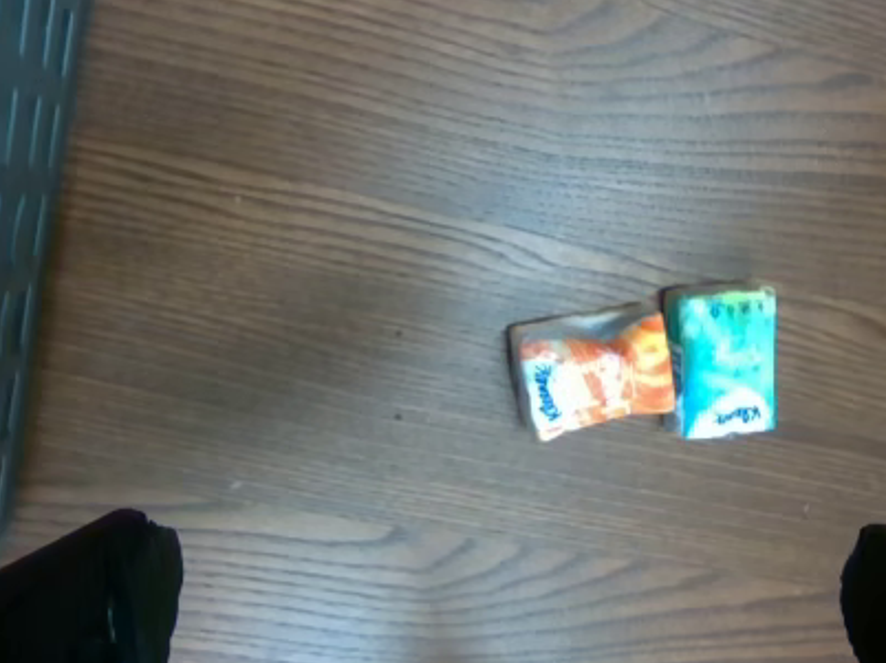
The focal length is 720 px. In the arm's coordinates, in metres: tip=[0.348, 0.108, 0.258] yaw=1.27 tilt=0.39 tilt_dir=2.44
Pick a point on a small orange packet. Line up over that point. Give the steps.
Small orange packet: at (591, 357)
Going straight down, the gripper lands at: (418, 314)
Gap right in the image ≈ 0.081 m
Gap up in the image ≈ -0.018 m
Image right, in the arm's axes = (cos(yaw), sin(yaw)) = (cos(1.27), sin(1.27)) = (0.296, 0.955)
Image up, in the arm's axes = (-sin(yaw), cos(yaw)) = (-0.955, 0.296)
Move = gap right * image right + gap up * image up = 0.081 * (0.296, 0.955) + (-0.018) * (-0.955, 0.296) = (0.041, 0.072) m
New position = tip + move = (0.348, 0.108) + (0.041, 0.072) = (0.389, 0.180) m
Distance to move = sqrt(0.041^2 + 0.072^2) = 0.083 m
Lined up already (within 0.02 m)? 0.083 >= 0.02, so no
